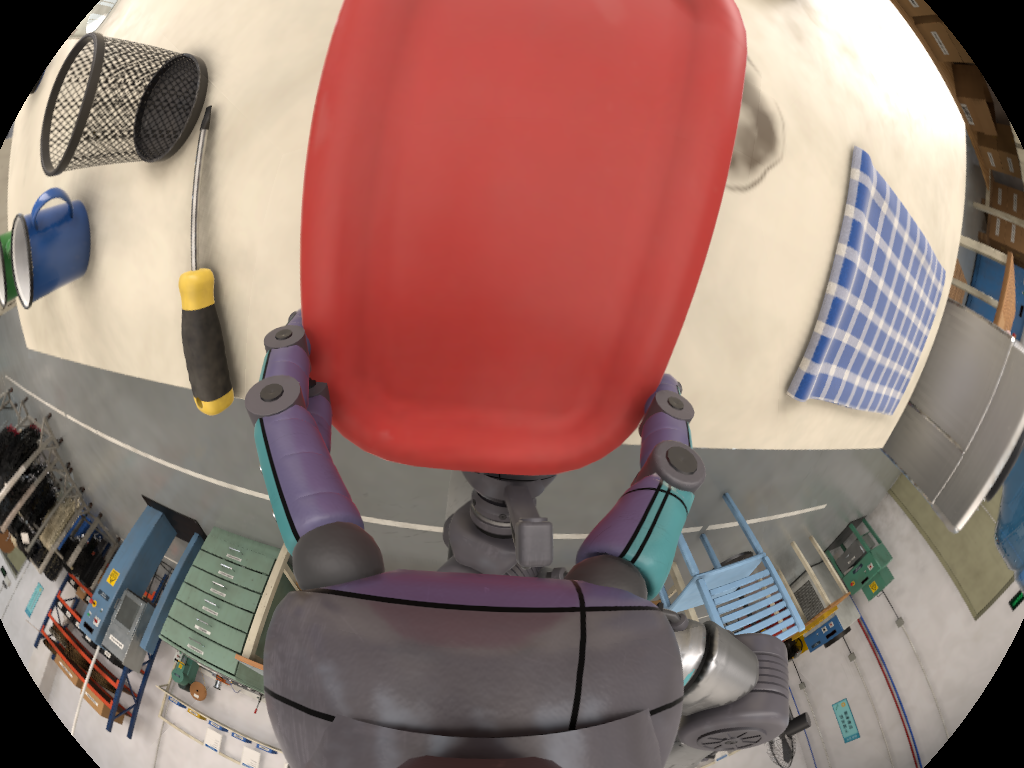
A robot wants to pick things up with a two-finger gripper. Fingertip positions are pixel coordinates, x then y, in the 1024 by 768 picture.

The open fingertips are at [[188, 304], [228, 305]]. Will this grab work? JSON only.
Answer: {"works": true}

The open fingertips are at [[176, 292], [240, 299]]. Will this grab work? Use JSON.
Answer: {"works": true}

